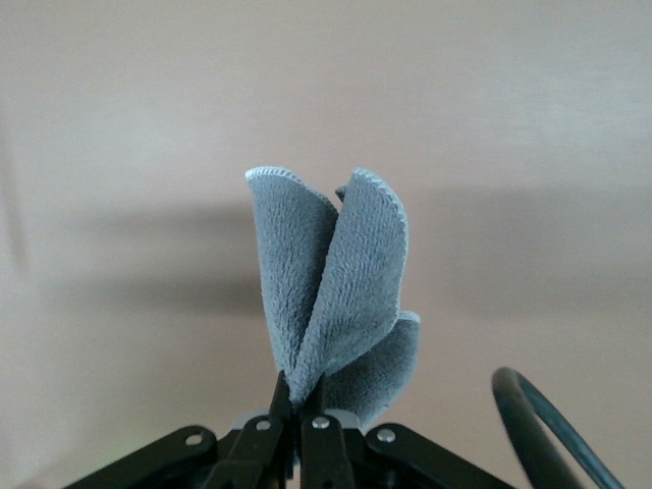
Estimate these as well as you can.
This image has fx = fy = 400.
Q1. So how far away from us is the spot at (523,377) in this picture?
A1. About 0.485 m.

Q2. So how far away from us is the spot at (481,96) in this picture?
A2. About 0.430 m.

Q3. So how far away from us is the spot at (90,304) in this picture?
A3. About 0.579 m.

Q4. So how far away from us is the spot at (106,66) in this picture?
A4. About 0.496 m.

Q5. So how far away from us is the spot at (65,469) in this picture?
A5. About 0.661 m.

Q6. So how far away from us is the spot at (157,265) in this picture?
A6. About 0.544 m.

